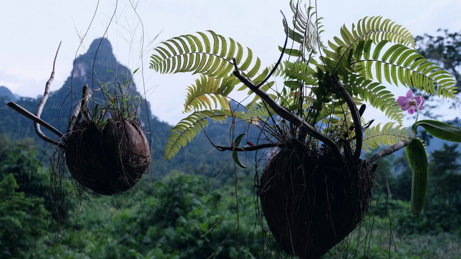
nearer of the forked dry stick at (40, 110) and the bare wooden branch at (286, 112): bare wooden branch
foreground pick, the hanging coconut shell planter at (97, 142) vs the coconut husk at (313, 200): coconut husk
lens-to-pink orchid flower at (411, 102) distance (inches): 43.8
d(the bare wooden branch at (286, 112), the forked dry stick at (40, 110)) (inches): 23.8
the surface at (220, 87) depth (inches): 42.7
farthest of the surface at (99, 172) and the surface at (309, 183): surface at (99, 172)
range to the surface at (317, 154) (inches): 39.2
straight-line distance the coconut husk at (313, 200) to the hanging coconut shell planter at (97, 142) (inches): 18.4
